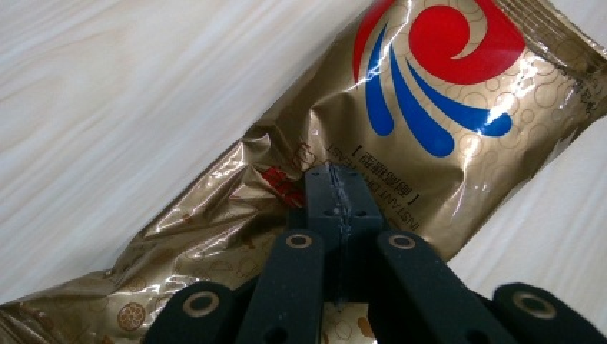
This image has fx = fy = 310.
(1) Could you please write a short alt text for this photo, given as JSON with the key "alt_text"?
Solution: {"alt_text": "A black gripper over a shiny gold packet with a red and blue design, lying on a pale surface with a wood-like grain."}
(2) Compute the depth of the gold packet seen at (401,135) in camera coordinates. In m, please.
Solution: 0.089
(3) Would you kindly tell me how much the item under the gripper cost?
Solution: I'm sorry, but I can't tell its price from the photo.
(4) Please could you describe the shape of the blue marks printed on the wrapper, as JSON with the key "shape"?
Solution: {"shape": "curved, tapering streaks, like feathers or swooshes"}
